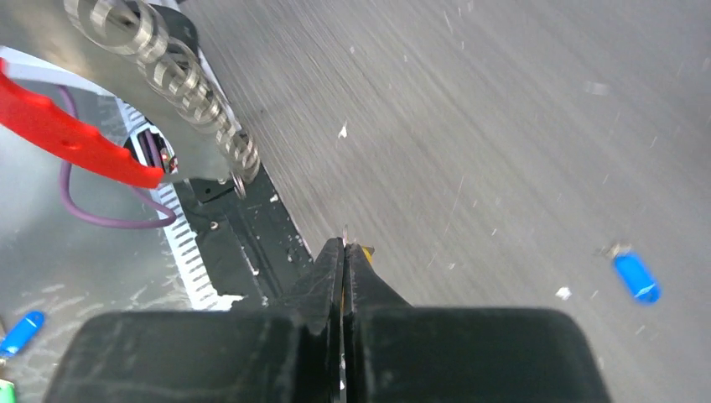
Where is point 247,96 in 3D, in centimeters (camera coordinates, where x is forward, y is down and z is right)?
(45.2, -13.6, -12.9)

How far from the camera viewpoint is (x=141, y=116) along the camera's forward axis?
454mm

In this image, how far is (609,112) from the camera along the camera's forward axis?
399 mm

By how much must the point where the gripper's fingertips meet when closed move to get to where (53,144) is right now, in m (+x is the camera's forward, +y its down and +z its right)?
(0.025, -0.048, -0.142)

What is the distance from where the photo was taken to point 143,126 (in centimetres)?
44.9

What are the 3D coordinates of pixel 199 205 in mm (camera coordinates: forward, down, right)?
(401, -1, -169)

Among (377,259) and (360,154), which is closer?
(377,259)

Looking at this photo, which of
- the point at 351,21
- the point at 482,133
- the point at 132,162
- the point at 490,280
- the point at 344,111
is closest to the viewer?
the point at 132,162

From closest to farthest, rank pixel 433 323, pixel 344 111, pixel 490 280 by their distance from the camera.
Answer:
pixel 433 323 → pixel 490 280 → pixel 344 111

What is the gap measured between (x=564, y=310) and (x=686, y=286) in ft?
0.370

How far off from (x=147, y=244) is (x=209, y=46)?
27.6 centimetres

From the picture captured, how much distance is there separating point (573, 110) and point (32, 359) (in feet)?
2.061

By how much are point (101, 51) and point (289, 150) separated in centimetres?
27.3

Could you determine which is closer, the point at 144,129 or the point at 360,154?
the point at 360,154

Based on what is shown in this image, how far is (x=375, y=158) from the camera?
0.406 metres

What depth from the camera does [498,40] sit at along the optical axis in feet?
1.465

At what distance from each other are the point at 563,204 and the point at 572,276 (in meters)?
0.073

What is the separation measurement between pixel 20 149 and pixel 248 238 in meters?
0.335

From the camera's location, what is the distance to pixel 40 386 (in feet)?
1.152

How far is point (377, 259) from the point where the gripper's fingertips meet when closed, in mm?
222

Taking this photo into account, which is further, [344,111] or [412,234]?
[344,111]

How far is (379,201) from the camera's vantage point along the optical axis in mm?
388

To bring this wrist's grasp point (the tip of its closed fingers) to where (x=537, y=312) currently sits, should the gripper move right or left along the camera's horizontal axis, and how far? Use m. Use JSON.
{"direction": "right", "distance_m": 0.021}

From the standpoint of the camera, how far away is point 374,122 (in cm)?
42.2

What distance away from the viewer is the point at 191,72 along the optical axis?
0.537 ft

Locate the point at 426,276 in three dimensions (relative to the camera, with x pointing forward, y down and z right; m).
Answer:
(0.356, 0.069, 0.074)

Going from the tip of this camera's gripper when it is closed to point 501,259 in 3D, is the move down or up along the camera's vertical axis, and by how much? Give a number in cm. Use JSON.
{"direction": "down", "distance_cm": 3.5}
